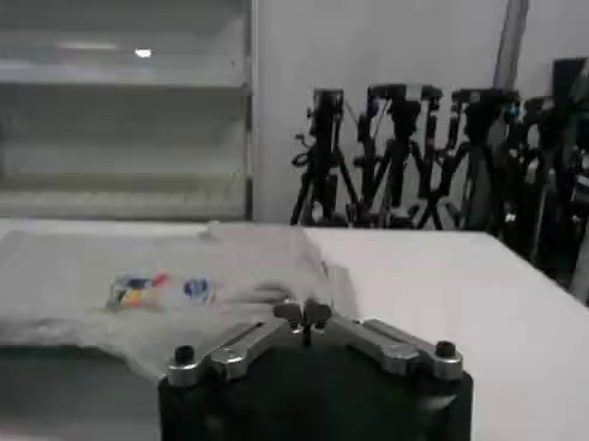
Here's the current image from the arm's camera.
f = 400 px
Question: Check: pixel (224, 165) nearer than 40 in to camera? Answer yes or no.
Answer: No.

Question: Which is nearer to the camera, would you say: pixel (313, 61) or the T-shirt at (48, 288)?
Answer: The T-shirt at (48, 288).

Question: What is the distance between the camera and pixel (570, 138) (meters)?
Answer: Roughly 1.385 m.

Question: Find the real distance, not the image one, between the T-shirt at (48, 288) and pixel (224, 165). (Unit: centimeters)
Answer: Roughly 103.6 cm.

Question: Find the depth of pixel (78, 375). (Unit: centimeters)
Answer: Roughly 37.1 cm.

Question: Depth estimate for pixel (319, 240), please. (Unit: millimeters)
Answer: Roughly 732 mm.

